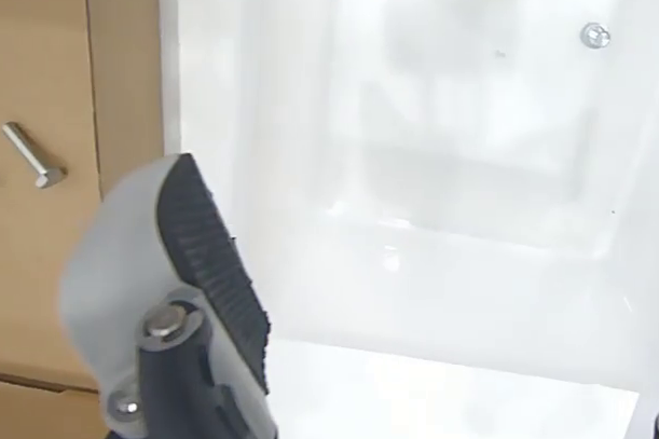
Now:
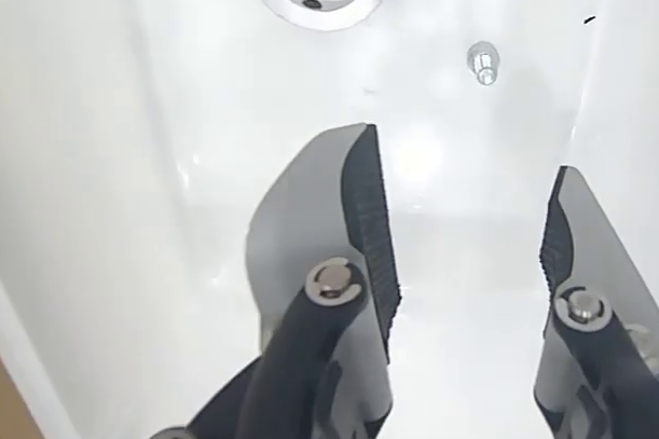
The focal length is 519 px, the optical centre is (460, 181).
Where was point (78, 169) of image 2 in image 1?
[247, 90]
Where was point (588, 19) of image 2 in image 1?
out of view
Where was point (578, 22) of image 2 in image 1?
out of view
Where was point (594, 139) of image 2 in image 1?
out of view
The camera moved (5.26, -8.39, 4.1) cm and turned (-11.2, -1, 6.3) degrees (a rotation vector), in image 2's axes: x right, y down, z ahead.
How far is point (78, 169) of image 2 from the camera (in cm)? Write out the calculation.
Same point in image 1: (247, 90)
Lens distortion: too large to triangulate
Estimated depth ≈ 22.4 cm
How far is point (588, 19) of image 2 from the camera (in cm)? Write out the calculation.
Same point in image 1: out of view, so can't triangulate
Estimated depth ≈ 19.5 cm
